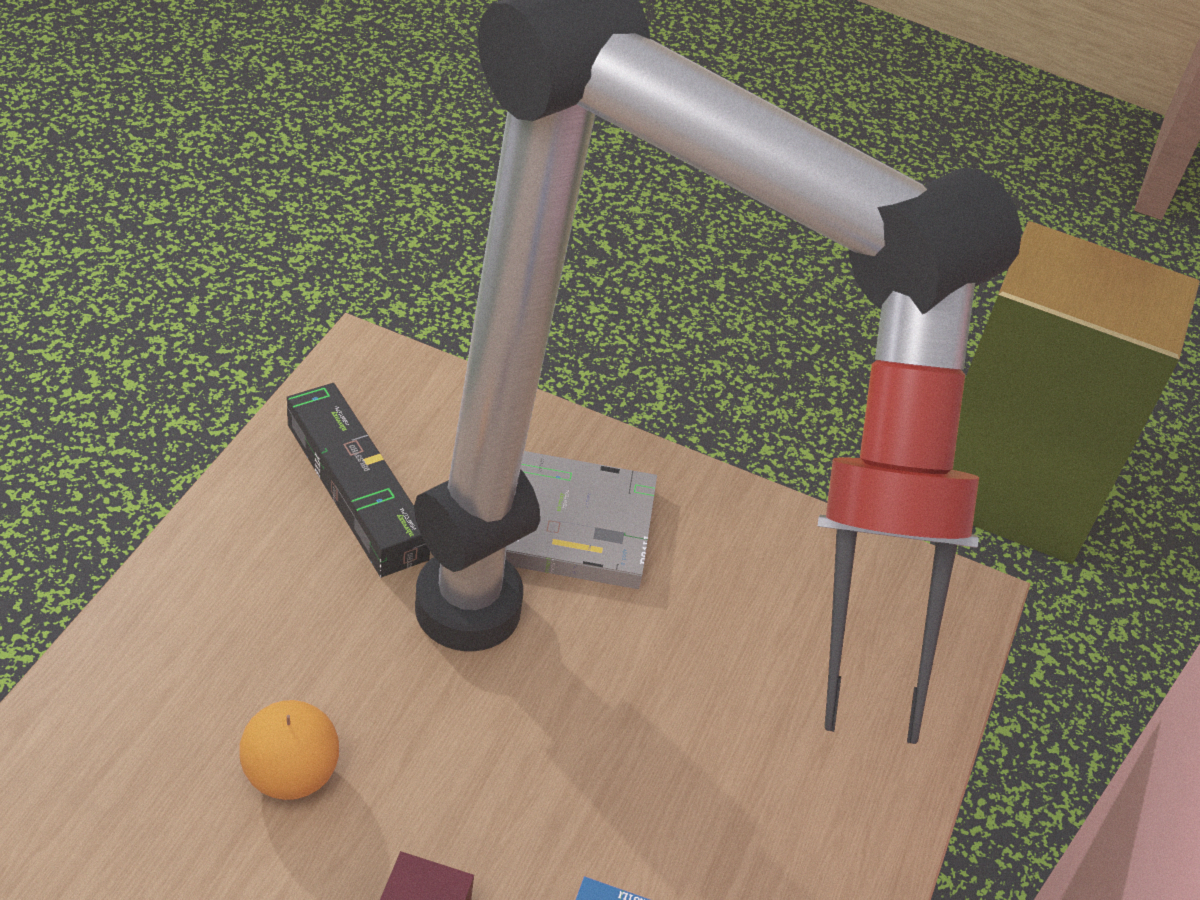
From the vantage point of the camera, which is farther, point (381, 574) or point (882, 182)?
point (381, 574)

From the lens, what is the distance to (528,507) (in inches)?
47.99

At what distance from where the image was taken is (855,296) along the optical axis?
9.046ft

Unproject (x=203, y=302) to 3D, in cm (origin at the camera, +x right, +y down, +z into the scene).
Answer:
(-63.6, -23.7, 255.0)

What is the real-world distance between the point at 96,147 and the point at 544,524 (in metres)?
1.753

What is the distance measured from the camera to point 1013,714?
85.61 inches

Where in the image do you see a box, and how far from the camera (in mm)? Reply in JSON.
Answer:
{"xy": [357, 479], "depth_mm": 1355}

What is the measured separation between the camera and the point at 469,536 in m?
1.190

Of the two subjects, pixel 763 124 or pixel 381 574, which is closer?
pixel 763 124

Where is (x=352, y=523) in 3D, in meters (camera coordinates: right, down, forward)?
(-0.211, 0.063, 1.355)

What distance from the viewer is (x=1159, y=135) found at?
125.39 inches

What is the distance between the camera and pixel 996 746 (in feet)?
7.002

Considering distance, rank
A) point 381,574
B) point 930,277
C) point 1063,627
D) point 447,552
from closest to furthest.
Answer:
1. point 930,277
2. point 447,552
3. point 381,574
4. point 1063,627

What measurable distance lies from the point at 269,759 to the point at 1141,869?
0.693m

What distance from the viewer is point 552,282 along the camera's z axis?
102.0 cm

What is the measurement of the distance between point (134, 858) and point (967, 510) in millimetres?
641

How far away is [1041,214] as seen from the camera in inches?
117.77

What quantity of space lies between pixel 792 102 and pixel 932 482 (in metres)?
2.386
